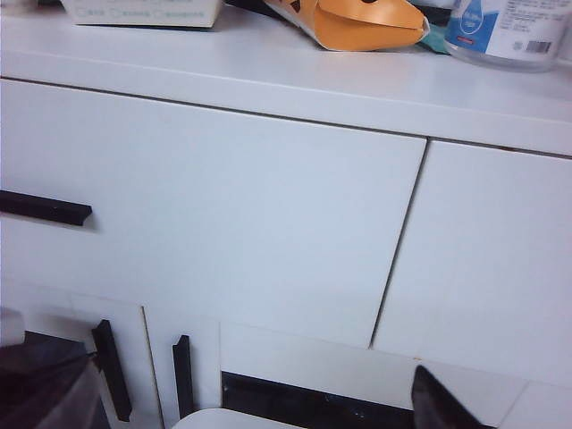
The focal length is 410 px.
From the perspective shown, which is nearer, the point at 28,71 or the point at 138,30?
the point at 28,71

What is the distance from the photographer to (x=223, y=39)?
1.001 ft

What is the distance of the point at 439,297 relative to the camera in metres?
0.29

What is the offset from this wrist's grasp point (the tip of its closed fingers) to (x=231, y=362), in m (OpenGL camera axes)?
(-0.046, -0.101, -0.281)

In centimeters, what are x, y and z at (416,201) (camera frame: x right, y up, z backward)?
(7.7, 0.7, -25.1)

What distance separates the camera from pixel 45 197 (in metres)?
0.30

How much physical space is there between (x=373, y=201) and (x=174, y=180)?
132 mm

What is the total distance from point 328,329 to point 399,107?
7.37 inches

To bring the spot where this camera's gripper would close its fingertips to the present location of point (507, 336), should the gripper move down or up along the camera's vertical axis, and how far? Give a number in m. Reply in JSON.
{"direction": "down", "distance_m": 0.053}

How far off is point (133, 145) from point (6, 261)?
0.612 feet

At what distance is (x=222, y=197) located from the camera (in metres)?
0.28

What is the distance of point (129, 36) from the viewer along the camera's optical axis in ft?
0.97

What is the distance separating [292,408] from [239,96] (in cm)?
31.7

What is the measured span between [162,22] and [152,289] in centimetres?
21.1

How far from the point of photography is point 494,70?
11.45 inches

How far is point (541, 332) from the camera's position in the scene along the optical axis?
0.29m

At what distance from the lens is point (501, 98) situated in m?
0.24

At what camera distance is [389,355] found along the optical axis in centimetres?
33.4

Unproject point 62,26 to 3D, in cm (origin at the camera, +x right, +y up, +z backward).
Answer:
(-17.2, 14.0, -30.6)

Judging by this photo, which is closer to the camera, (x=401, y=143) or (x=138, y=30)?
(x=401, y=143)

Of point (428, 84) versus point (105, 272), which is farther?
point (105, 272)

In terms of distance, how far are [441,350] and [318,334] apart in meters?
0.10

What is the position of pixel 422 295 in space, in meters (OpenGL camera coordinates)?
(0.094, -0.059, -0.291)

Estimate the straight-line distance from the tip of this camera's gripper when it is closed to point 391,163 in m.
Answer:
0.17

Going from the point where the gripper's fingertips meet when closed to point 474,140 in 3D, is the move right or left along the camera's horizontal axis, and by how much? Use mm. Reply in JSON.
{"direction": "right", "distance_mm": 109}
